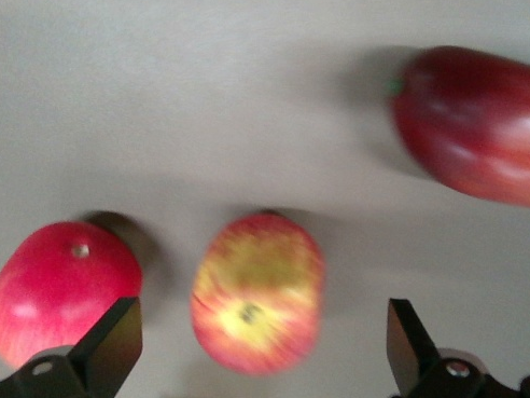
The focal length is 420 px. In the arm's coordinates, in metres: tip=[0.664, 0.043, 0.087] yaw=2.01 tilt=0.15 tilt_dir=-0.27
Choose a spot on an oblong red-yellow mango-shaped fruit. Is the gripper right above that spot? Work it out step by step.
Oblong red-yellow mango-shaped fruit: pixel (513, 131)
Where the gripper would land: (271, 294)
Gap right in the image ≈ 0.099 m
Gap up in the image ≈ 0.072 m
Image right, in the arm's axes = (cos(yaw), sin(yaw)) = (cos(2.01), sin(2.01)) = (-0.425, 0.905)
Image up, in the arm's axes = (-sin(yaw), cos(yaw)) = (-0.905, -0.425)
Move = gap right × image right + gap up × image up = 0.099 × (-0.425, 0.905) + 0.072 × (-0.905, -0.425) = (-0.107, 0.059) m
Target = tip + move = (0.664, 0.043) + (-0.107, 0.059) = (0.557, 0.102) m
Length of the move = √((-0.107)² + 0.059²) = 0.122 m
Lined up (within 0.02 m)? 0.122 ≥ 0.02, so no
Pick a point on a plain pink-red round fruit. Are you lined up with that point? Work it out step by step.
Plain pink-red round fruit: pixel (58, 291)
Where the gripper would land: (271, 294)
Gap right in the image ≈ -0.105 m
Gap up in the image ≈ -0.006 m
Image right, in the arm's axes = (cos(yaw), sin(yaw)) = (cos(2.01), sin(2.01)) = (-0.425, 0.905)
Image up, in the arm's axes = (-sin(yaw), cos(yaw)) = (-0.905, -0.425)
Move = gap right × image right + gap up × image up = -0.105 × (-0.425, 0.905) + (-0.006) × (-0.905, -0.425) = (0.050, -0.092) m
Target = tip + move = (0.664, 0.043) + (0.050, -0.092) = (0.714, -0.049) m
Length of the move = √(0.050² + (-0.092)²) = 0.105 m
Lined up (within 0.02 m)? 0.105 ≥ 0.02, so no
